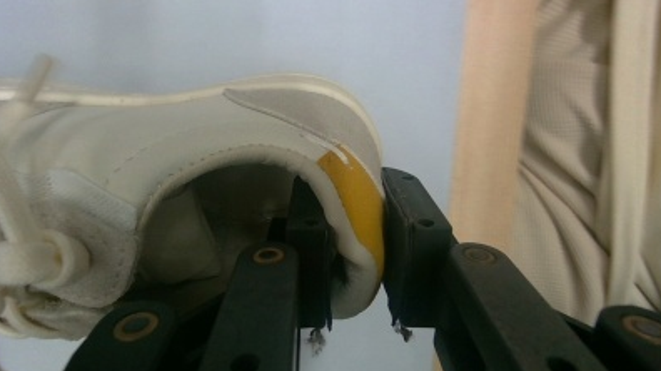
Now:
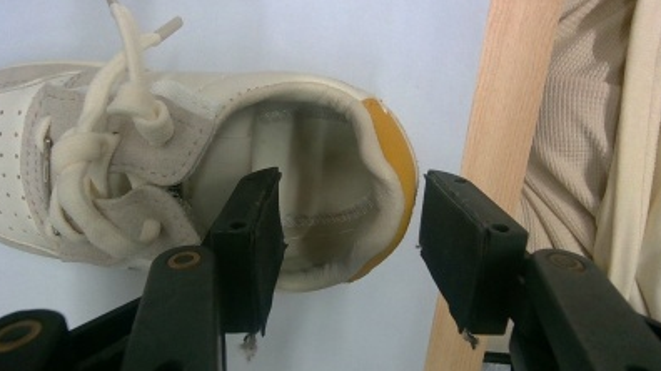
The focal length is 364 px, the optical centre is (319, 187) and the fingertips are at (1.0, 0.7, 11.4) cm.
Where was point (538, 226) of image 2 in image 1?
[539, 206]
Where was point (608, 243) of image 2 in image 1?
[608, 219]
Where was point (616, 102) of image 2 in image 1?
[605, 81]
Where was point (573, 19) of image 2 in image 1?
[556, 1]
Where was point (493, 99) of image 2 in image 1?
[481, 79]
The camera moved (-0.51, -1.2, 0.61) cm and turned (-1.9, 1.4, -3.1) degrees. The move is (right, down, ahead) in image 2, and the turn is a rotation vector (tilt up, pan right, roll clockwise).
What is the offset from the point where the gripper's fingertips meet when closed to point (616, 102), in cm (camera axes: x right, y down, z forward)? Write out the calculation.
Match in image 1: (605, 81)
Lens distortion: small
Without the rotation = (605, 81) rotated by (1.9, -1.4, 3.1) degrees = (599, 85)
Disparity in x = 599 - 616 = -17 px
Pixels from centre = 599 - 319 = 280 px
Depth = (focal length × move right - pixels from centre × move ahead) / disparity = (364 × (-0.51) - 280 × 0.61) / (-17) = (-185.64 - 170.8) / (-17) = -356.44 / (-17) = 21.0 cm
Right of the camera ≈ 17.4 cm
Down from the camera ≈ -4.9 cm
From the fingertips = (right, down, depth) - fingertips = (17.4, -4.9, 21.0) - (1.0, 0.7, 11.4) = (16.4, -5.6, 9.6) cm
Would closing now pinch that exact spot? no
